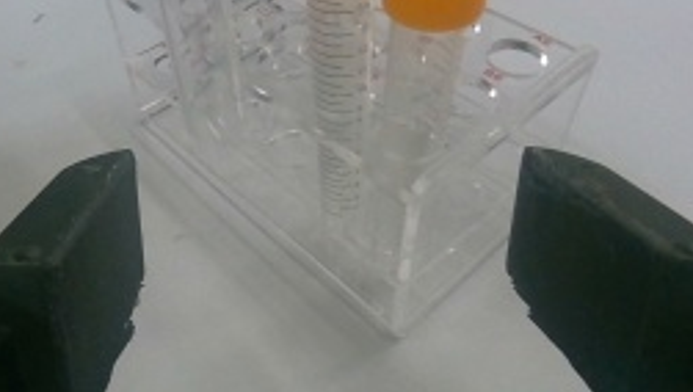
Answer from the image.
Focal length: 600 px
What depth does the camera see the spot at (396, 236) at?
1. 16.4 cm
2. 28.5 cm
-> 1.
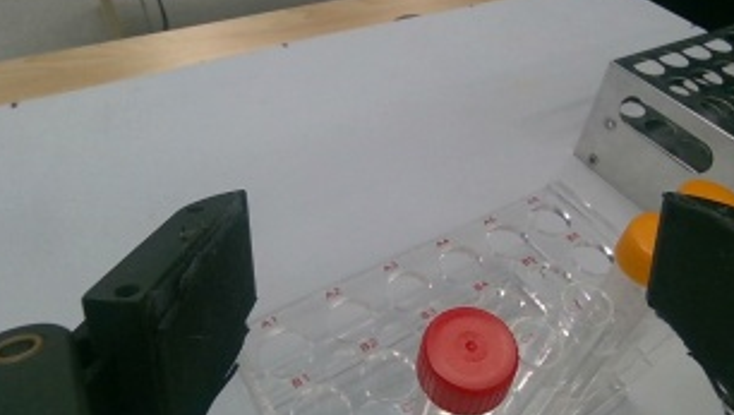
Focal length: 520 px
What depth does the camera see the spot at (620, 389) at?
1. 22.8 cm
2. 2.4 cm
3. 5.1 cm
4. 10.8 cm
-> 1.
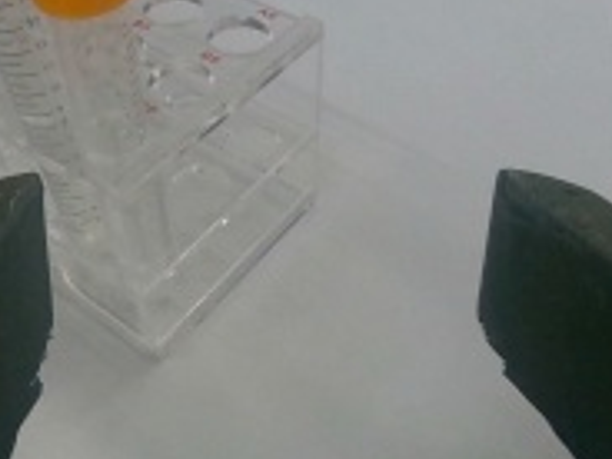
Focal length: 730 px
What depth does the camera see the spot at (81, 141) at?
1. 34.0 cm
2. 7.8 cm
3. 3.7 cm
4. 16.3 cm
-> 4.
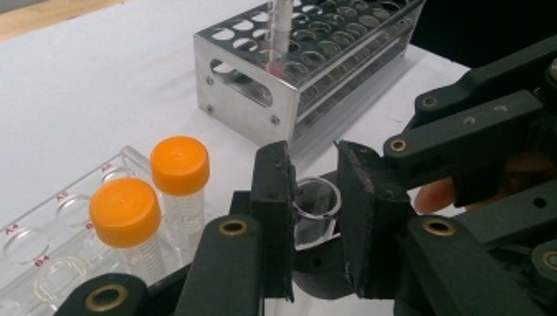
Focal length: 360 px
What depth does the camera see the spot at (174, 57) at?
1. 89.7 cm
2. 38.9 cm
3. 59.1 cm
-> 2.
